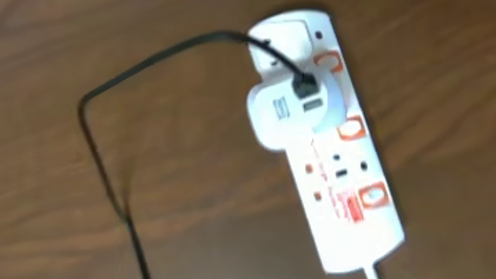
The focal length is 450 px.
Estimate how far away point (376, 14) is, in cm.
36.3
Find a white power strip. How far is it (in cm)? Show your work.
Position in the image: (314, 126)
Endpoints: (311, 231), (392, 203)
Span in pixels = √((392 - 311)² + (231 - 203)²) = 86 px
Actual span ≈ 6.4 cm
Distance = focal length · actual span / span in pixels = 450 · 6.4 / 86 = 33.5 cm
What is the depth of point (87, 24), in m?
0.419
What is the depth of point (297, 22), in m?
0.347
